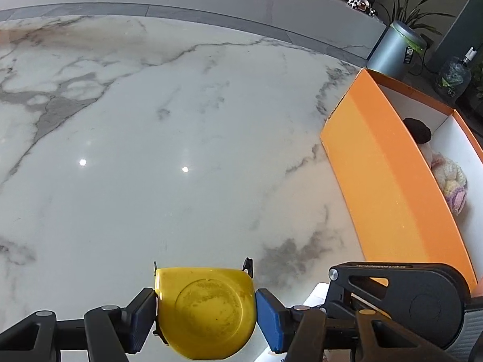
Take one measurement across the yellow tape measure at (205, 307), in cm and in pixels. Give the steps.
Real span ≈ 4.5 cm
Edge pixels: (205, 267), (205, 360)
Apparent span = 360 − 267 = 93 px
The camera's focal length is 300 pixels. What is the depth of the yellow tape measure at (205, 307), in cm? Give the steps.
Distance = focal length × real span ÷ apparent span = 300 × 4.5 ÷ 93 = 14.5 cm
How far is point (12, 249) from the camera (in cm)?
21.3
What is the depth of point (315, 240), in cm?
28.2
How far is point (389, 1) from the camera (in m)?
1.32
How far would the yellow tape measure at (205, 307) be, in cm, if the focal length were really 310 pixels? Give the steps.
Distance = focal length × real span ÷ apparent span = 310 × 4.5 ÷ 93 = 15.0 cm
